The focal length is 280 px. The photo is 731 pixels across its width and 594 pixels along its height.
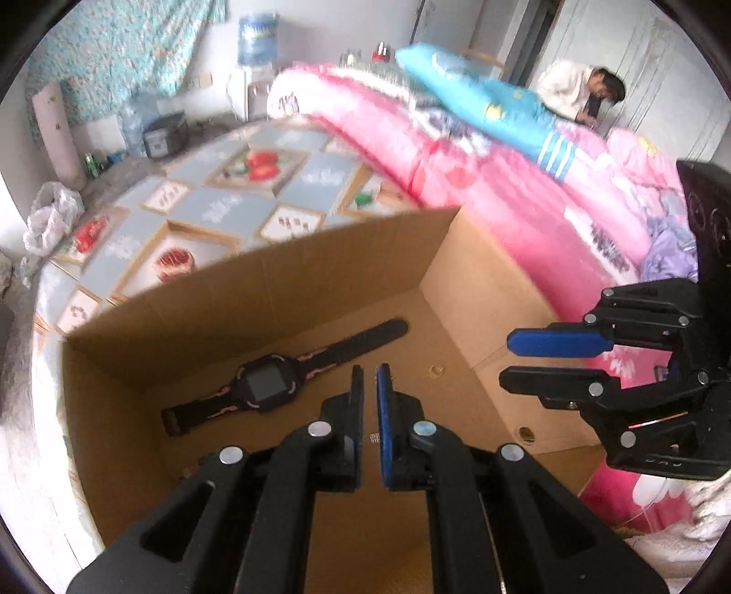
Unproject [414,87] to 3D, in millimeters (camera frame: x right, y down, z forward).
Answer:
(111, -512, 497)

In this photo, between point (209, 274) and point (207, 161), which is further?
point (207, 161)

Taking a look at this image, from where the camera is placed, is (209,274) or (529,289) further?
(529,289)

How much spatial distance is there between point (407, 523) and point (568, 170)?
682 mm

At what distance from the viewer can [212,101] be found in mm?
1287

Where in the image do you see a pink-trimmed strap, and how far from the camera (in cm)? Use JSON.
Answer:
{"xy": [317, 363], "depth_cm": 22.7}

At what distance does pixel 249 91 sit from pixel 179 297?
6.218 feet

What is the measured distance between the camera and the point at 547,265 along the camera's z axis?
1.032 ft

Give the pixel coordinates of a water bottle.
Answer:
[258,34]

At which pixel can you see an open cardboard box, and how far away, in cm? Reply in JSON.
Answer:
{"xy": [284, 282], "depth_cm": 17.9}

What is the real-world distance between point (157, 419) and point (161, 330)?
0.306 feet

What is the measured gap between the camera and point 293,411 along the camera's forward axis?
0.676ft

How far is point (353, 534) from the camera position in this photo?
161 millimetres

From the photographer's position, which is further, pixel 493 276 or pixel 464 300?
pixel 464 300

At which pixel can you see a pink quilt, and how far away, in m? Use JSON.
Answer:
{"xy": [480, 192], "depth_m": 0.362}

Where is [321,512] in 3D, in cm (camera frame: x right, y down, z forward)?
(-3.3, 15.3, 16.7)

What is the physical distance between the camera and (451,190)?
37.5 centimetres

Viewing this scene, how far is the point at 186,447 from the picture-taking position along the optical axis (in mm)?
169

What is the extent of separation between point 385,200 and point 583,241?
0.37m

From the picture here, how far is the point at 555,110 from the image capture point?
94.9 cm

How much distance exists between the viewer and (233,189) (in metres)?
0.33

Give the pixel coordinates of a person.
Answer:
[580,91]
